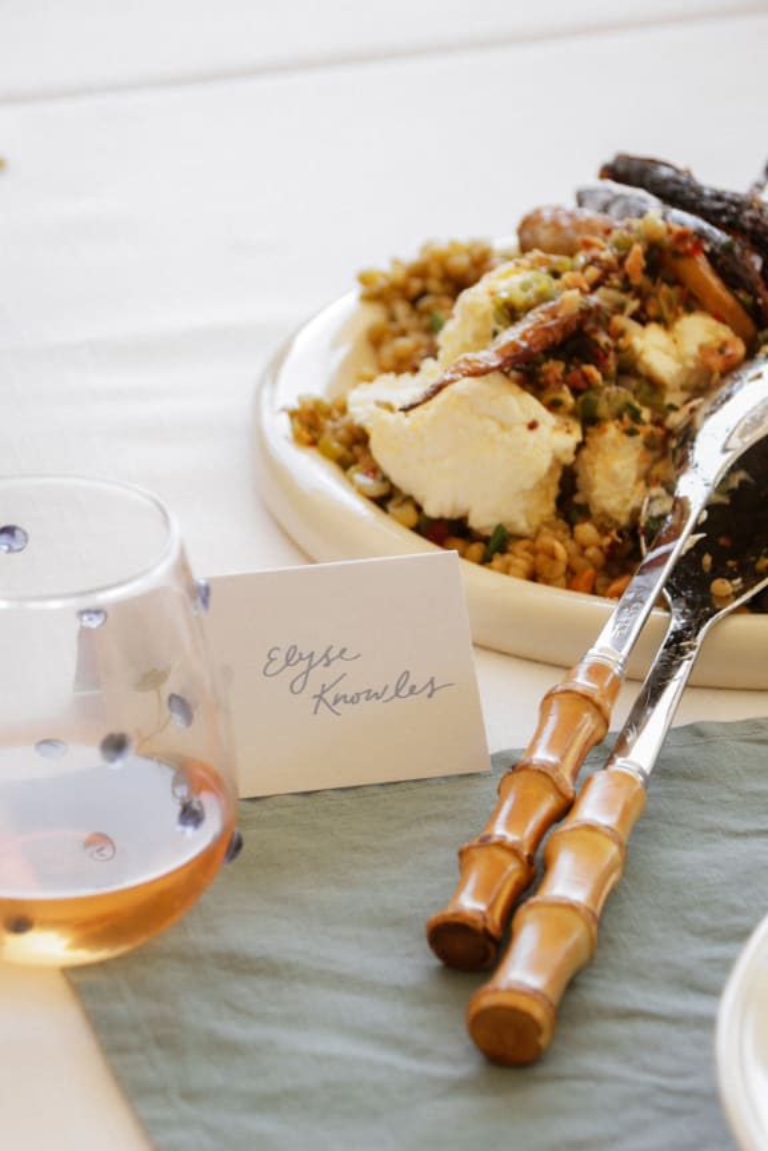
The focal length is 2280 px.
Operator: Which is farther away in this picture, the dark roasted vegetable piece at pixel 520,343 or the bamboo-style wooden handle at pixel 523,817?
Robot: The dark roasted vegetable piece
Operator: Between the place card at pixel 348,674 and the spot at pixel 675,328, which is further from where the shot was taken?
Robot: The spot at pixel 675,328
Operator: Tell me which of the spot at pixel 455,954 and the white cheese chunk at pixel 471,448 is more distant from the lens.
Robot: The white cheese chunk at pixel 471,448
